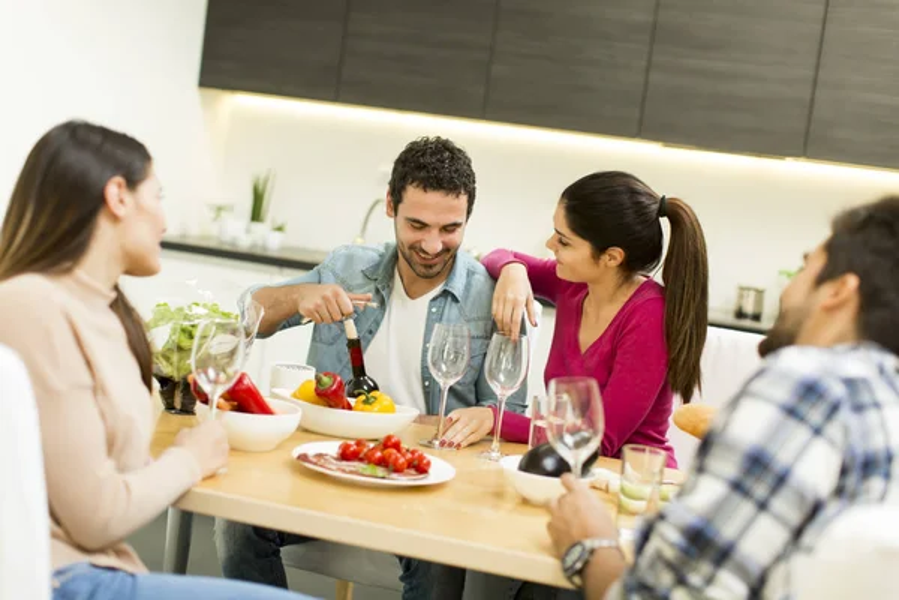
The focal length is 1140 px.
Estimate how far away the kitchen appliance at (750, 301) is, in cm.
477.3
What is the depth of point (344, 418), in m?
2.10
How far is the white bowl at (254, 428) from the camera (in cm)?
189.2
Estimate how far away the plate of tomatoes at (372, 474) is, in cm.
182.5
